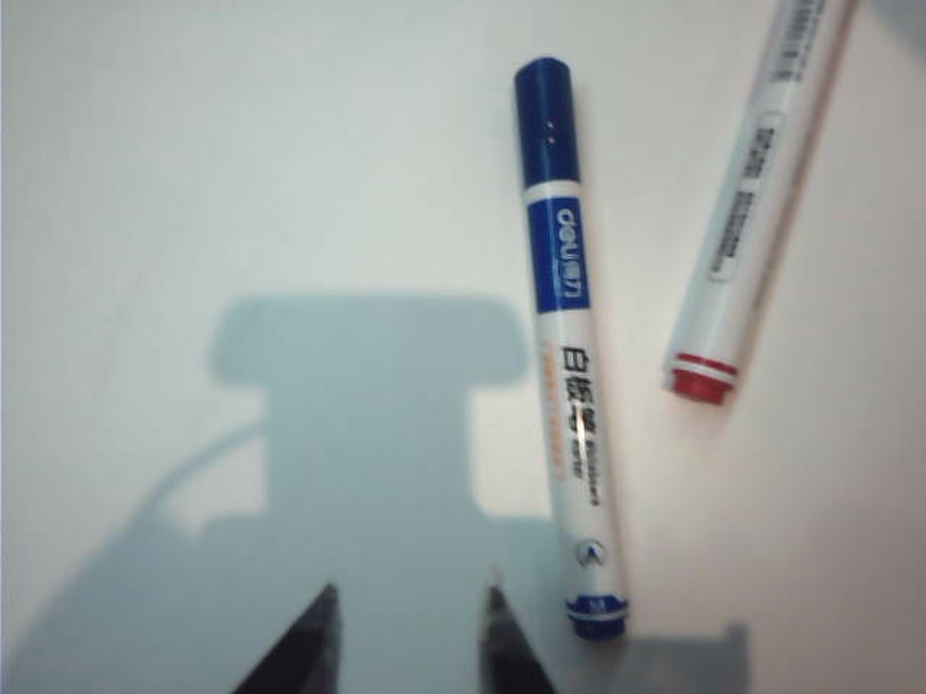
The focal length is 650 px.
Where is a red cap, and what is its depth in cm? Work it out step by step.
Pixel: (699, 386)
Edges: (675, 380), (724, 393)
Apparent span = √((724 − 675)² + (393 − 380)²) = 51 px
Actual span ≈ 1.2 cm
Depth = focal length × actual span ÷ apparent span = 650 × 1.2 ÷ 51 = 15.3 cm
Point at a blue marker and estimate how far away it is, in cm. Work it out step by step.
Pixel: (573, 418)
Edges: (536, 61), (599, 638)
Apparent span = √((599 − 536)² + (638 − 61)²) = 580 px
Actual span ≈ 14.3 cm
Depth = focal length × actual span ÷ apparent span = 650 × 14.3 ÷ 580 = 16.0 cm
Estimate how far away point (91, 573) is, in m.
0.180
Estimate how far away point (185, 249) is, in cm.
18.5
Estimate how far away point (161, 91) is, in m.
0.189
